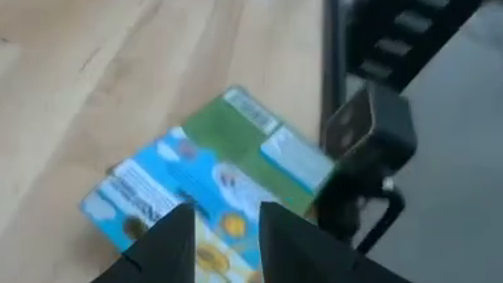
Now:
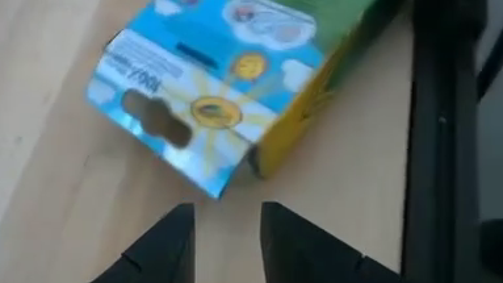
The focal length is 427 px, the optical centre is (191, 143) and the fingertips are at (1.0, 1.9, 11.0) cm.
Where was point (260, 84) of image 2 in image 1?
[242, 242]
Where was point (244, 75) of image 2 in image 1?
[231, 231]
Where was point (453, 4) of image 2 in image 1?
[343, 210]
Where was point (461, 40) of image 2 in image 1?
[345, 234]
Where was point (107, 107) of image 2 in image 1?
[104, 224]
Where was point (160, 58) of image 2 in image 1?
[162, 196]
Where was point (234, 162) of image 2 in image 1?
out of view
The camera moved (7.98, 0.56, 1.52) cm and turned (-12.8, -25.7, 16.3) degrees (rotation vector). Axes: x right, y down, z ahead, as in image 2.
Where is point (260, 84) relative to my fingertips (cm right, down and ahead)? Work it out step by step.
In image 1: (242, 242)
Lens distortion: small
Corrected for the turn = (242, 242) rotated by (12.8, 25.7, -16.3) degrees = (475, 102)
Shift in x = 475 - 260 = 215 px
Pixels from centre = 475 - 191 = 284 px
Depth = (focal length × move right - pixels from centre × move ahead) / shift = (427 × 7.98 - 284 × 1.52) / 215 = (3407.46 - 431.68) / 215 = 2975.78 / 215 = 13.8 cm
Right of the camera = (x - centre x) × depth / focal length = (260 - 191) × 13.8 / 427 = 2.2 cm
Down from the camera = (y - centre y) × depth / focal length = (84 - 143) × 13.8 / 427 = -1.9 cm
From the fingertips = (right, down, depth) - fingertips = (2.2, -1.9, 13.8) - (1.0, 1.9, 11.0) = (1.2, -3.8, 2.8) cm
Between the fingers? no
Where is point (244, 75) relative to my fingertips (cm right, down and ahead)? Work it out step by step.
In image 1: (231, 231)
Lens distortion: small
Corrected for the turn = (231, 231) rotated by (12.8, 25.7, -16.3) degrees = (457, 93)
Shift in x = 457 - 244 = 213 px
Pixels from centre = 457 - 191 = 266 px
Depth = (focal length × move right - pixels from centre × move ahead) / shift = (427 × 7.98 - 266 × 1.52) / 213 = (3407.46 - 404.32) / 213 = 3003.14 / 213 = 14.1 cm
Right of the camera = (x - centre x) × depth / focal length = (244 - 191) × 14.1 / 427 = 1.8 cm
Down from the camera = (y - centre y) × depth / focal length = (75 - 143) × 14.1 / 427 = -2.2 cm
From the fingertips = (right, down, depth) - fingertips = (1.8, -2.2, 14.1) - (1.0, 1.9, 11.0) = (0.8, -4.1, 3.1) cm
Between the fingers? no
